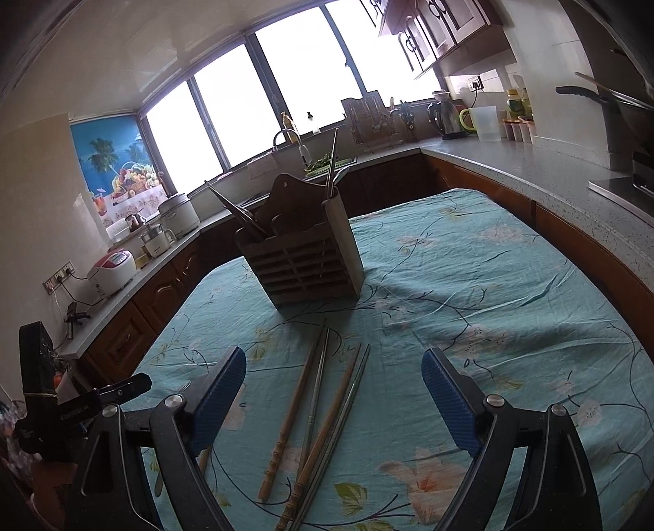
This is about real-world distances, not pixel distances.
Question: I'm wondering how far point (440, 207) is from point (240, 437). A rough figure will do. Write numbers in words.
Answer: Fifty-one centimetres

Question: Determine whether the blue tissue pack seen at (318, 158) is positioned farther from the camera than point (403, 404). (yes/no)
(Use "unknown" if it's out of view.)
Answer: unknown

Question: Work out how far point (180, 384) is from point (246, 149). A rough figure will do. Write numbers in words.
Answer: One hundred ninety-two centimetres

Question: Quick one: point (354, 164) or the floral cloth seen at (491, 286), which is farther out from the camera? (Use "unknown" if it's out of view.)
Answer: Point (354, 164)

